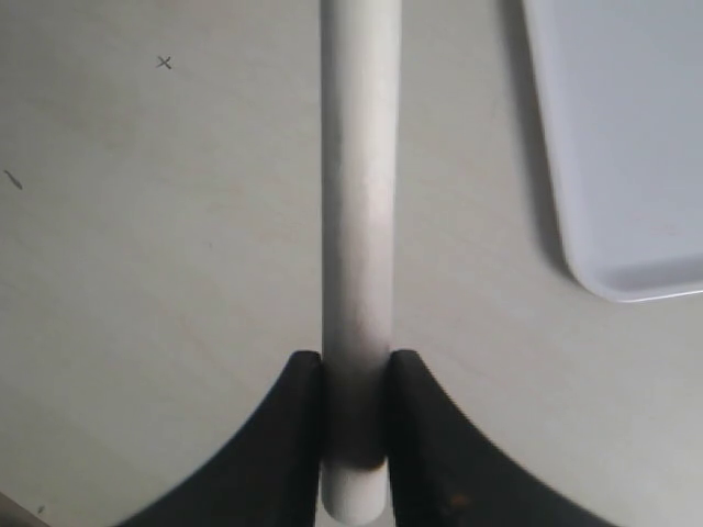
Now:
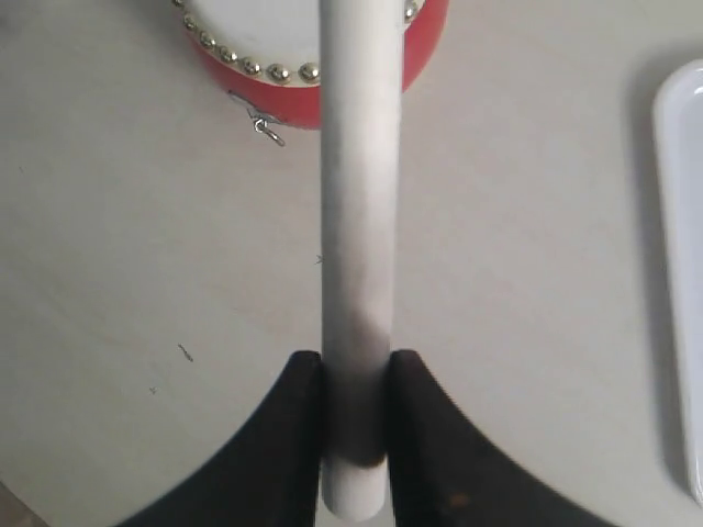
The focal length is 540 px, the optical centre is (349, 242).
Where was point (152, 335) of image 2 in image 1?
out of view
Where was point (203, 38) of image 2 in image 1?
out of view
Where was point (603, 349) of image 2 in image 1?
[470, 134]
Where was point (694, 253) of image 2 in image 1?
[555, 23]
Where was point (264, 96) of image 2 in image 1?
out of view
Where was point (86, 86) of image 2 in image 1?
out of view
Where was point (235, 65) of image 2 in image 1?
out of view
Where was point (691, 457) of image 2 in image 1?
[565, 233]
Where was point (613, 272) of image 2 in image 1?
[475, 52]
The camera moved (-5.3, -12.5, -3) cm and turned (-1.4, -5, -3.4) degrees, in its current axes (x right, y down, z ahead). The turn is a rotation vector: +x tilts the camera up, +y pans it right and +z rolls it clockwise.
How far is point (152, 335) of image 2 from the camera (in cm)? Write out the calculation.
Same point in image 1: out of view, so can't triangulate
Depth ≈ 35.3 cm
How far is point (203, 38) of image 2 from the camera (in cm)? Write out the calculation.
Same point in image 1: out of view, so can't triangulate
Depth ≈ 24.4 cm
